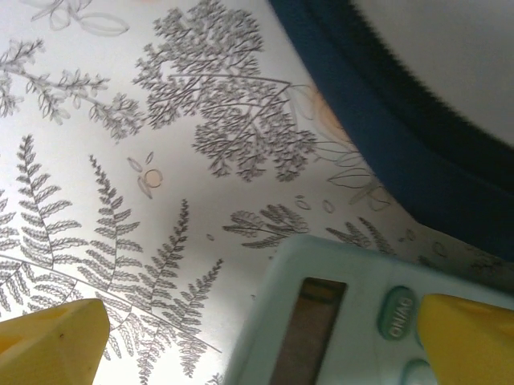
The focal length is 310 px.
Operator: how to center the jaws on the oval key? left or right, up or down, how much
(in centimeters) Don't use digits.
Robot: Right by four centimetres / down by one centimetre
Operator: In the tool frame, what is the left/right and up/down move toward the calculator (centimeters)? Don't use digits.
Robot: Right by two centimetres / down by zero centimetres
